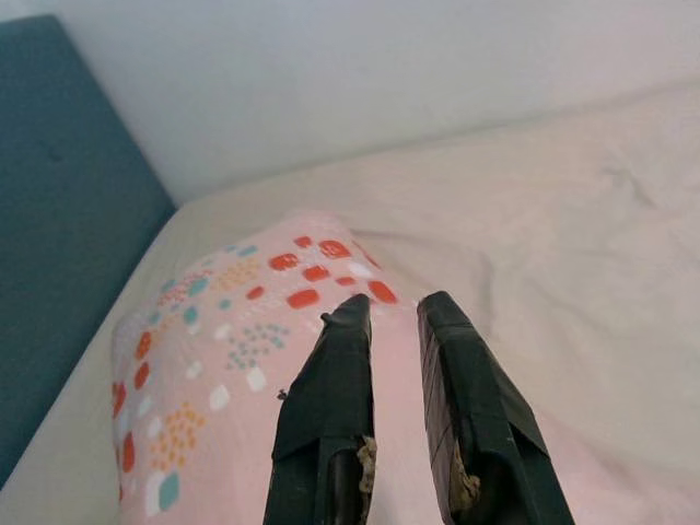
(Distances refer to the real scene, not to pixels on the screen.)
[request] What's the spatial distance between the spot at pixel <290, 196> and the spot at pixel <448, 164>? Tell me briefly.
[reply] roughly 317 millimetres
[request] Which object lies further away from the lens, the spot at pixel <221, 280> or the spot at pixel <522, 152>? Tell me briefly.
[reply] The farther one is the spot at pixel <522, 152>.
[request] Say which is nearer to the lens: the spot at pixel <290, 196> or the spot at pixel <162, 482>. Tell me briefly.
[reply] It's the spot at pixel <162, 482>.
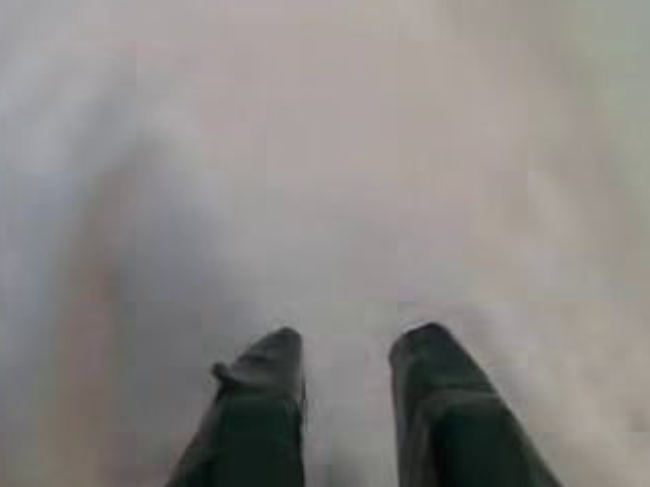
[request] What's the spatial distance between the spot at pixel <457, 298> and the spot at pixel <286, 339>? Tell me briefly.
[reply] roughly 70 millimetres
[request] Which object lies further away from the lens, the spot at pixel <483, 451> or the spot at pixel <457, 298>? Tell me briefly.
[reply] The farther one is the spot at pixel <457, 298>.
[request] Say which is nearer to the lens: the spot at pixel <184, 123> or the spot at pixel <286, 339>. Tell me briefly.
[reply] It's the spot at pixel <286, 339>.
